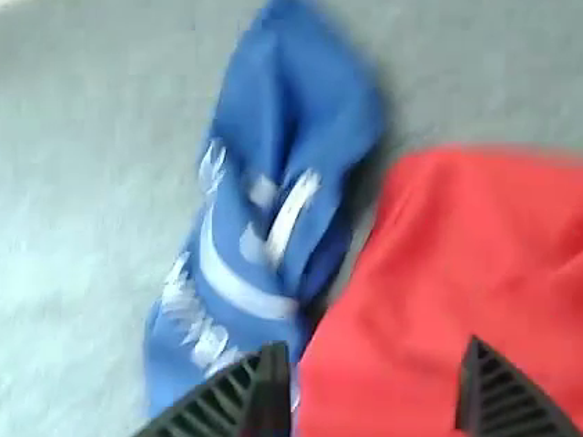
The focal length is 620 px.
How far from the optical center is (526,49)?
0.332m

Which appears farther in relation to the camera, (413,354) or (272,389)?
(413,354)

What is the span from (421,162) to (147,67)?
24.5cm

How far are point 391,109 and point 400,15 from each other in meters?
0.066

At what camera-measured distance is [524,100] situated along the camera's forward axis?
320mm

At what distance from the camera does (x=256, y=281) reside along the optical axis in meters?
0.310

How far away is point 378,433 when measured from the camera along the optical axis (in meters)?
0.283

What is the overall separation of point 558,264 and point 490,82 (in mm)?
112

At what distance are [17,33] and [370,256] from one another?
1.403 feet

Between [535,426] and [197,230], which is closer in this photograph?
[535,426]

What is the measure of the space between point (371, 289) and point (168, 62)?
0.816 feet

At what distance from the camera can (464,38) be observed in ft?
1.159

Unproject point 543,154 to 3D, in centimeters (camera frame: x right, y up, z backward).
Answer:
(12.4, 3.2, -30.4)

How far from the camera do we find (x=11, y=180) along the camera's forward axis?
1.656ft

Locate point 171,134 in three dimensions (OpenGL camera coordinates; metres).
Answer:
(-0.082, 0.057, -0.437)

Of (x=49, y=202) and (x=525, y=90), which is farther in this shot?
(x=49, y=202)

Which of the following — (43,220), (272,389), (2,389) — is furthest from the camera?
(43,220)

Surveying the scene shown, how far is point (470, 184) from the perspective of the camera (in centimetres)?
31.4

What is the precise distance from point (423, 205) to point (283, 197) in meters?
0.073

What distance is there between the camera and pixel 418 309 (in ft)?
0.992

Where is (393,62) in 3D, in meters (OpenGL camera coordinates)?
(0.060, 0.091, -0.370)

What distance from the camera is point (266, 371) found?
0.120 metres

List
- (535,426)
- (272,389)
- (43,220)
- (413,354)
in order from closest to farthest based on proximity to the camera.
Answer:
(535,426), (272,389), (413,354), (43,220)
